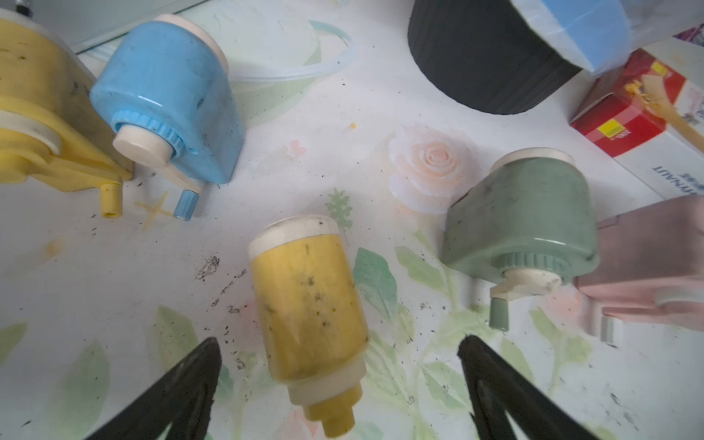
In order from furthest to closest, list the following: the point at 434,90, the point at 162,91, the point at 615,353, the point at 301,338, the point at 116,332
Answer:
the point at 434,90 > the point at 615,353 > the point at 116,332 > the point at 162,91 > the point at 301,338

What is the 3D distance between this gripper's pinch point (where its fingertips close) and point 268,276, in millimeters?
42

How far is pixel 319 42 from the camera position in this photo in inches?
10.88

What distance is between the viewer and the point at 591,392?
18.6 cm

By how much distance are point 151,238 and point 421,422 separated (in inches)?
8.79

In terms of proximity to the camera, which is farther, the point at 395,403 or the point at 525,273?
the point at 395,403

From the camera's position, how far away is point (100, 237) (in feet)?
0.577

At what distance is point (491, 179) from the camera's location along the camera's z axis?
16.8 centimetres

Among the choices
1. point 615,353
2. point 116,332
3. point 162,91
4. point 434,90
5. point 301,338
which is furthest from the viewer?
point 434,90

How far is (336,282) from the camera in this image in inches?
4.13

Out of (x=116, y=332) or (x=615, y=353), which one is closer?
(x=116, y=332)

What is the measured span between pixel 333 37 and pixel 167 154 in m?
0.228

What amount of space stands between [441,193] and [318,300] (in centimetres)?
17.1

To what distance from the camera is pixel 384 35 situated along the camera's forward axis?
296 mm

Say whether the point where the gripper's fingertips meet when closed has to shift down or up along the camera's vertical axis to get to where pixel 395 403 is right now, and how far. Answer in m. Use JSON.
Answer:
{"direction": "down", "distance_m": 0.069}

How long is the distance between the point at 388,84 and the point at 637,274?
0.823 ft

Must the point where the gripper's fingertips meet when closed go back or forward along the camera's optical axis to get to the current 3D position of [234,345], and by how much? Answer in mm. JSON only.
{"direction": "forward", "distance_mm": 69}

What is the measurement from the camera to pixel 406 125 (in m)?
0.252

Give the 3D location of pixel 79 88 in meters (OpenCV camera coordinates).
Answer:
(-0.164, -0.072, 0.152)

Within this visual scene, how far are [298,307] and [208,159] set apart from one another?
0.121 meters

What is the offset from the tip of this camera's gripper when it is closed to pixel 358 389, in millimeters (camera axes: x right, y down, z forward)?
(6, 17, 6)

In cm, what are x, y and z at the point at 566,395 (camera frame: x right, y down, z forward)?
(16.4, 12.6, 18.2)

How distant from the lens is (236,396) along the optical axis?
0.155 metres

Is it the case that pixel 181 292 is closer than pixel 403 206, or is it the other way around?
pixel 181 292

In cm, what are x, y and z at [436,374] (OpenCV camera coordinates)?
(6.6, 10.8, 17.5)

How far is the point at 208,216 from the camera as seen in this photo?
192 millimetres

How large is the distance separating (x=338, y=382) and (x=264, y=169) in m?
0.166
